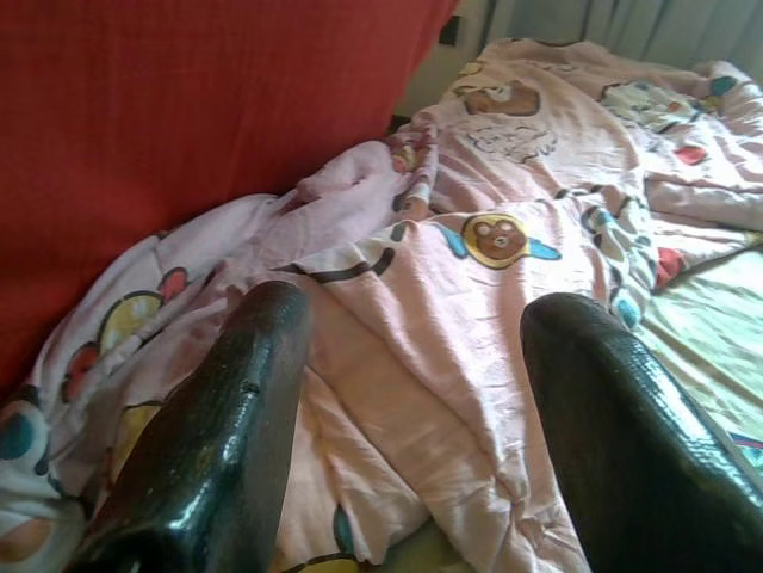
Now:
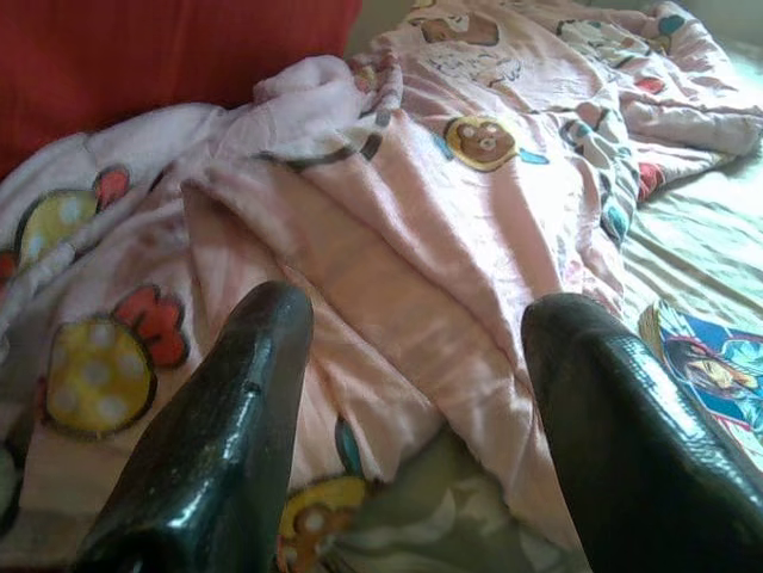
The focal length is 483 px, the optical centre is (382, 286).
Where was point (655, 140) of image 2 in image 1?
[684, 220]
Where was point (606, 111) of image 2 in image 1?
[628, 199]
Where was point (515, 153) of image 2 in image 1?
[525, 254]
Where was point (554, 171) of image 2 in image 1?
[564, 267]
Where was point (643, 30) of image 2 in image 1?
[694, 90]
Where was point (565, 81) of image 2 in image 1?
[600, 154]
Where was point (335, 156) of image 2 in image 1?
[352, 272]
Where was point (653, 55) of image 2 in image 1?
[700, 120]
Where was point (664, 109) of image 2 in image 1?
[695, 189]
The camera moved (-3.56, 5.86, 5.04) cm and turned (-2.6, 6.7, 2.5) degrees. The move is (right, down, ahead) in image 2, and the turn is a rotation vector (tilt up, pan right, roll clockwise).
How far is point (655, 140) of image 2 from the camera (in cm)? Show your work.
In image 1: (684, 220)
Lens distortion: small
Corrected for the turn = (684, 220) rotated by (2.6, -6.7, -2.5) degrees = (609, 191)
Parallax in y = 191 - 140 = 51 px
Pixels from centre = 191 - 286 = -95 px
Depth = (focal length · move down - pixels from centre · move ahead) / parallax = (483 · 5.86 - (-95) · 5.04) / 51 = (2830.38 - (-478.8)) / 51 = 3309.18 / 51 = 64.9 cm
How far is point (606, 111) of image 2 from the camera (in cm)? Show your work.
In image 1: (628, 199)
Lens distortion: small
Corrected for the turn = (628, 199) rotated by (2.6, -6.7, -2.5) degrees = (558, 172)
Parallax in y = 172 - 111 = 61 px
Pixels from centre = 172 - 286 = -114 px
Depth = (focal length · move down - pixels from centre · move ahead) / parallax = (483 · 5.86 - (-114) · 5.04) / 61 = (2830.38 - (-574.56)) / 61 = 3404.94 / 61 = 55.8 cm
